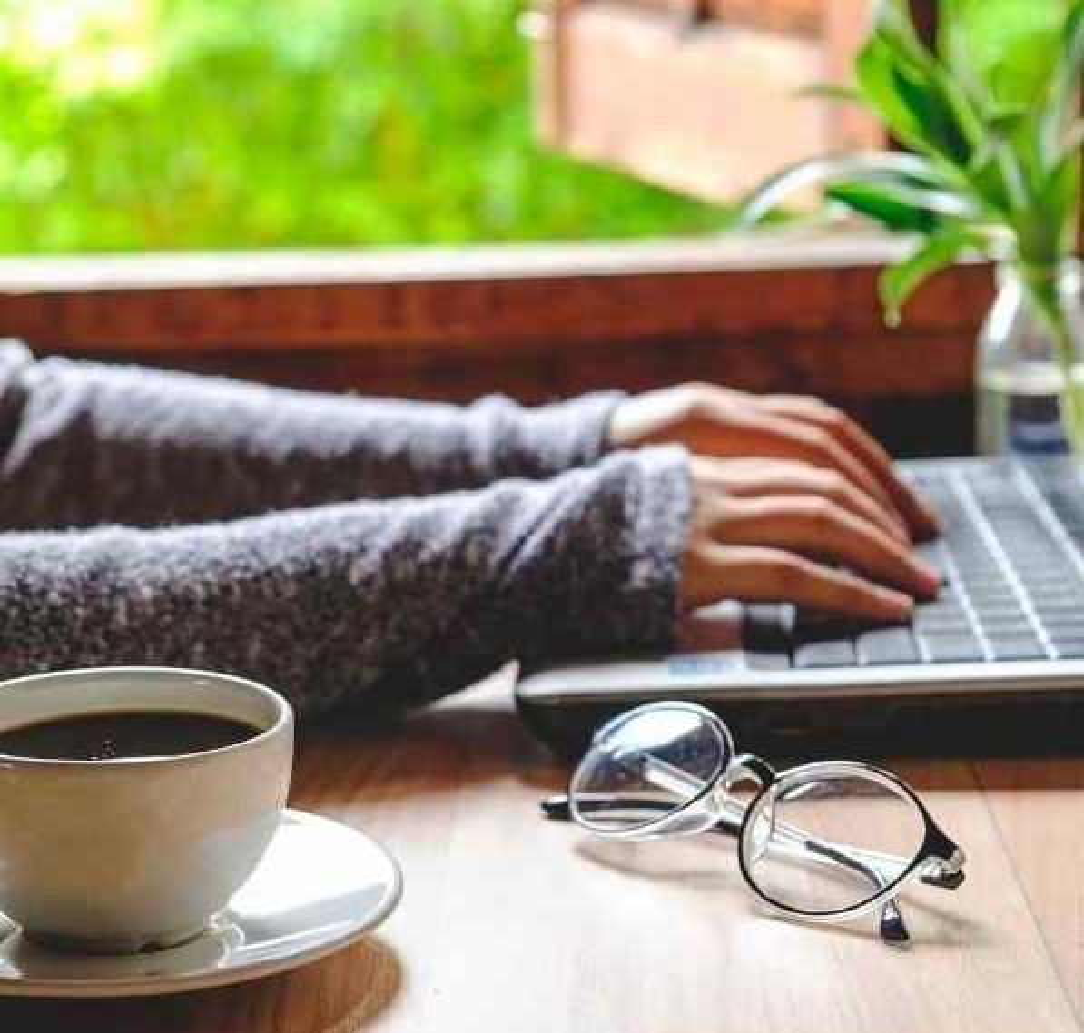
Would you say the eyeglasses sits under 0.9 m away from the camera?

no

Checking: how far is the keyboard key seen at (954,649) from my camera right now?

1.29 m

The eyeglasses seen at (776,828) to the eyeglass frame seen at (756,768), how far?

0.02 m

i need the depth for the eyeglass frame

1.18 m

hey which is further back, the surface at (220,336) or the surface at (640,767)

the surface at (220,336)

